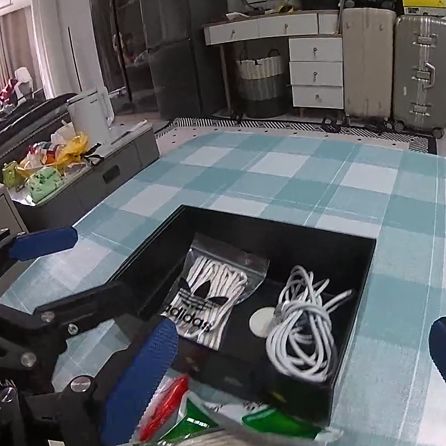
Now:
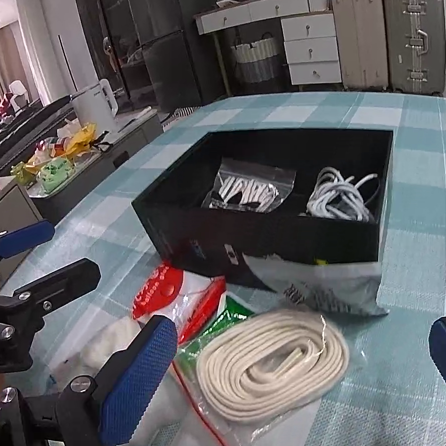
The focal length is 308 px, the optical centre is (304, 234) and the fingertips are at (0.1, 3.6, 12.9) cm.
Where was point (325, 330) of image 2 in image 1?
out of view
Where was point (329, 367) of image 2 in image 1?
out of view
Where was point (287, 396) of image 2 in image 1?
out of view
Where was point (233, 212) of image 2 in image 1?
[191, 342]
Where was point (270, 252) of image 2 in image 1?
[229, 375]
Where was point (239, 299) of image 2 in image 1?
[199, 401]
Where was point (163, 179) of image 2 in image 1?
[127, 267]
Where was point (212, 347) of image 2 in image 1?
out of view
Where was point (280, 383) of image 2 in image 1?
out of view
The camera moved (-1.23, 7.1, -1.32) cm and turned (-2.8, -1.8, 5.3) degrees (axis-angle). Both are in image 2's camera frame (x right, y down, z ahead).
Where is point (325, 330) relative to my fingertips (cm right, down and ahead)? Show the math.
Same point in image 1: out of view, so can't triangulate
Depth by eye ≈ 16.2 cm
Right of the camera ≈ 1.2 cm
Down from the camera ≈ 5.3 cm
From the fingertips = (right, down, depth) - fingertips = (1.2, 5.3, 16.2) - (0.1, 3.6, 12.9) = (1.1, 1.7, 3.3) cm
Between the fingers? no
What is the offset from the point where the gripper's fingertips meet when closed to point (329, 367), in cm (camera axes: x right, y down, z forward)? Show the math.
Same point in image 1: out of view, so can't triangulate
Depth by eye ≈ 15.3 cm
Right of the camera ≈ 1.4 cm
Down from the camera ≈ 7.1 cm
From the fingertips = (right, down, depth) - fingertips = (1.4, 7.1, 15.3) - (0.1, 3.6, 12.9) = (1.3, 3.5, 2.4) cm
Between the fingers? no
